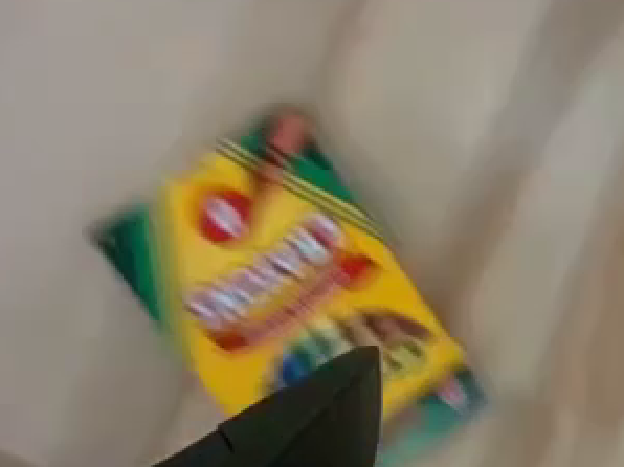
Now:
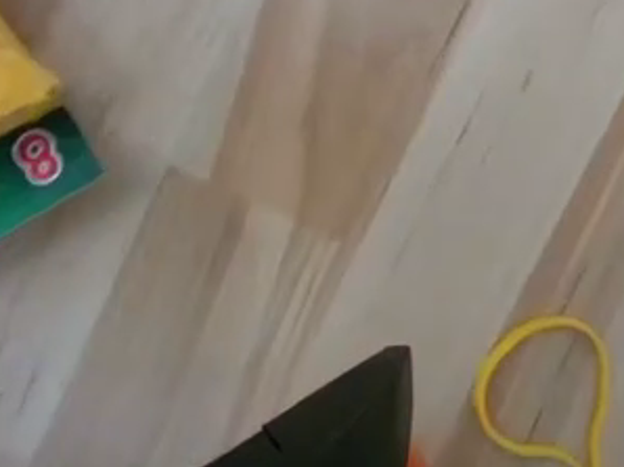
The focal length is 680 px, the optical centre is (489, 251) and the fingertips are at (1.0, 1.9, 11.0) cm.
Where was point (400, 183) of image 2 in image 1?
out of view
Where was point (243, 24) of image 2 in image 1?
[556, 307]
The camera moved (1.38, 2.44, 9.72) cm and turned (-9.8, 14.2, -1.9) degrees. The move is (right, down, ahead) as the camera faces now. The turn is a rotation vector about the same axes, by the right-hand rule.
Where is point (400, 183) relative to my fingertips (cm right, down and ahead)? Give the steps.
Same point in image 1: out of view, so can't triangulate
Depth by eye ~ 15.7 cm
Right of the camera = (x - centre x) * depth / focal length = (400 - 489) * 15.7 / 680 = -2.1 cm
Down from the camera = (y - centre y) * depth / focal length = (183 - 251) * 15.7 / 680 = -1.6 cm
Offset = (right, down, depth) - fingertips = (-2.1, -1.6, 15.7) - (1.0, 1.9, 11.0) = (-3.1, -3.5, 4.7) cm
If I closed now, would that point be between the fingertips? no
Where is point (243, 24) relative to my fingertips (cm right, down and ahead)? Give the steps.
Same point in image 1: (556, 307)
Lens distortion: small
Without the rotation = (556, 307) rotated by (9.8, -14.2, 1.9) degrees = (386, 189)
Disparity in y = 189 - 24 = 165 px
Pixels from centre = 189 - 251 = -62 px
Depth = (focal length * move down - pixels from centre * move ahead) / disparity = (680 * 2.44 - (-62) * 9.72) / 165 = (1659.2 - (-602.64)) / 165 = 2261.84 / 165 = 13.7 cm
Right of the camera = (x - centre x) * depth / focal length = (243 - 489) * 13.7 / 680 = -5.0 cm
Down from the camera = (y - centre y) * depth / focal length = (24 - 251) * 13.7 / 680 = -4.6 cm
Offset = (right, down, depth) - fingertips = (-5.0, -4.6, 13.7) - (1.0, 1.9, 11.0) = (-6.0, -6.5, 2.7) cm
If I closed now, would that point be between the fingertips? no
